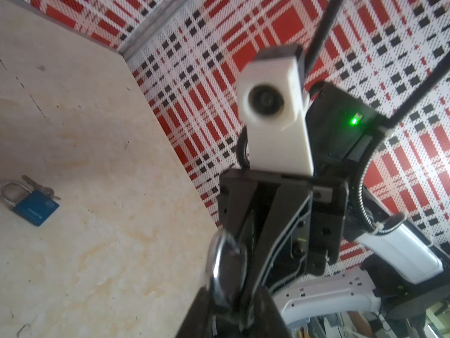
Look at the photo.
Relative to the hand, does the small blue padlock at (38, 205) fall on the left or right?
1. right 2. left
2
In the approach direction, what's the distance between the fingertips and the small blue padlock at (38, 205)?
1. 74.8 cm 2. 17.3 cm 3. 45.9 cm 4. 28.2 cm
2
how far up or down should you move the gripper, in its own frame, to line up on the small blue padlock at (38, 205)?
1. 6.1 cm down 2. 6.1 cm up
1
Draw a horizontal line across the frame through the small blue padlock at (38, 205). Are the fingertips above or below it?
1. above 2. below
2
